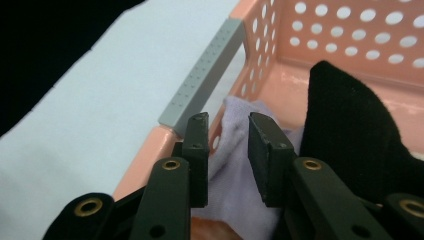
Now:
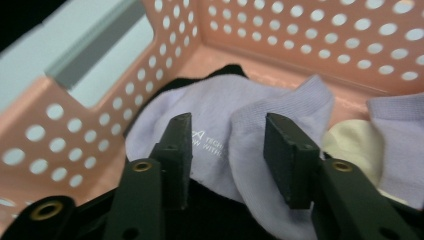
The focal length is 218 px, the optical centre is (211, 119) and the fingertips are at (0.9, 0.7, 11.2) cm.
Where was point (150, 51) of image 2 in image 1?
[243, 79]
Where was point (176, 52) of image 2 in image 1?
[259, 75]
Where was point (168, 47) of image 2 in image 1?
[255, 71]
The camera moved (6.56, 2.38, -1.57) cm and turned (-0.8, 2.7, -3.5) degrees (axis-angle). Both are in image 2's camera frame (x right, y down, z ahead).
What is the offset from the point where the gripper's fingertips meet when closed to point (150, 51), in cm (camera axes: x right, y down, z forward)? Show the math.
In image 1: (243, 79)
Lens distortion: small
With the camera's turn undone = (243, 79) rotated by (0.8, -2.7, 3.5) degrees = (235, 78)
Disparity in x = 235 − 150 = 85 px
Pixels from centre = 235 − 211 = 24 px
Depth = (focal length × move right − pixels from centre × move ahead) ÷ disparity = (218 × 6.56 − 24 × (-1.57)) ÷ 85 = (1430.08 − (-37.68)) ÷ 85 = 1467.76 ÷ 85 = 17.3 cm
Right of the camera = (x − centre x) × depth ÷ focal length = (150 − 211) × 17.3 ÷ 218 = -4.8 cm
Down from the camera = (y − centre y) × depth ÷ focal length = (51 − 119) × 17.3 ÷ 218 = -5.4 cm
Offset = (right, down, depth) − fingertips = (-4.8, -5.4, 17.3) − (0.9, 0.7, 11.2) = (-5.7, -6.1, 6.1) cm
Between the fingers? no
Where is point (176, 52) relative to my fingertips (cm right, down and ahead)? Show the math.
In image 1: (259, 75)
Lens distortion: small
With the camera's turn undone = (259, 75) rotated by (0.8, -2.7, 3.5) degrees = (251, 75)
Disparity in x = 251 − 176 = 75 px
Pixels from centre = 251 − 211 = 40 px
Depth = (focal length × move right − pixels from centre × move ahead) ÷ disparity = (218 × 6.56 − 40 × (-1.57)) ÷ 75 = (1430.08 − (-62.8)) ÷ 75 = 1492.88 ÷ 75 = 19.9 cm
Right of the camera = (x − centre x) × depth ÷ focal length = (176 − 211) × 19.9 ÷ 218 = -3.2 cm
Down from the camera = (y − centre y) × depth ÷ focal length = (52 − 119) × 19.9 ÷ 218 = -6.1 cm
Offset = (right, down, depth) − fingertips = (-3.2, -6.1, 19.9) − (0.9, 0.7, 11.2) = (-4.1, -6.8, 8.7) cm
Between the fingers? no
